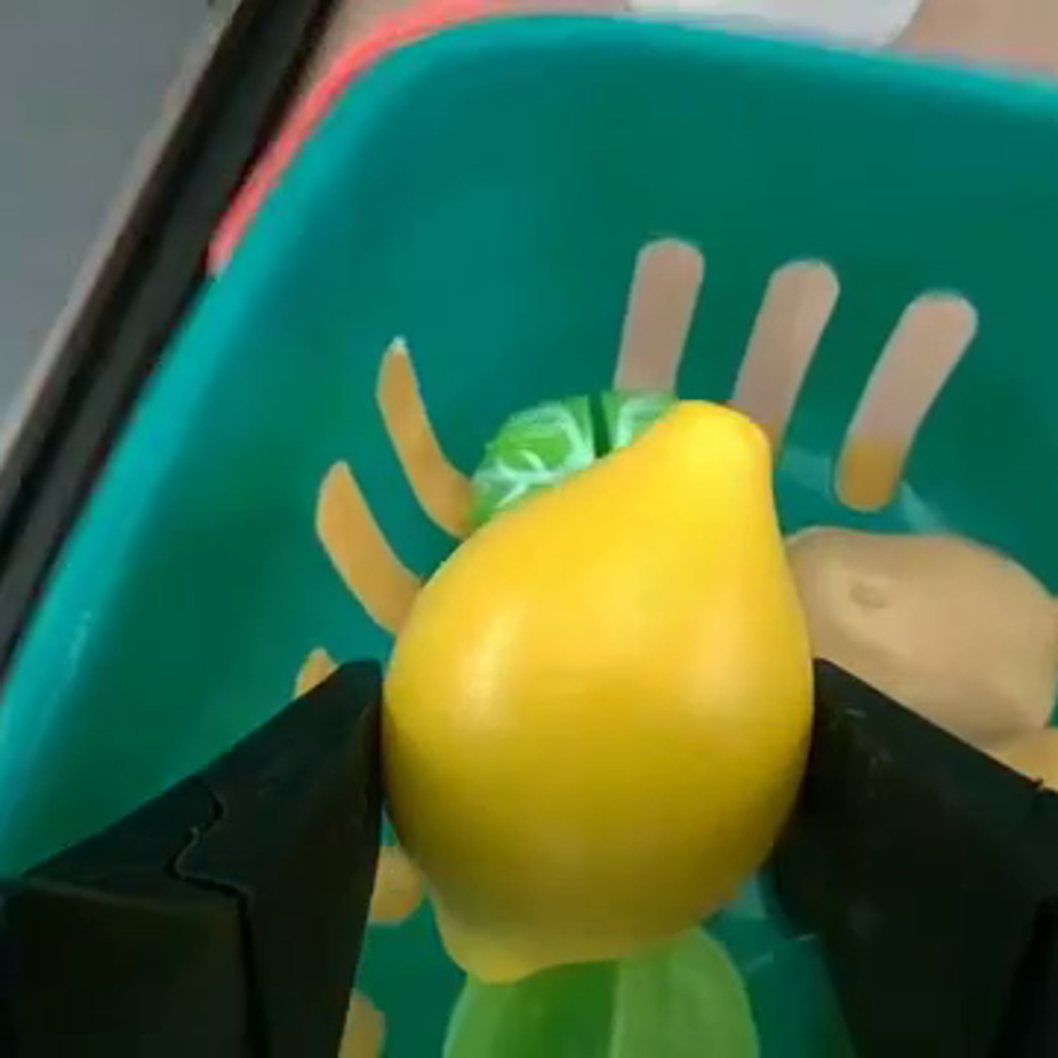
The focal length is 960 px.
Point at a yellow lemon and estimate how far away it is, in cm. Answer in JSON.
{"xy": [598, 674], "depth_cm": 8.3}
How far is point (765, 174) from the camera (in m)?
0.165
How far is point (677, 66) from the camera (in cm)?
15.0
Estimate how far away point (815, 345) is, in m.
0.196
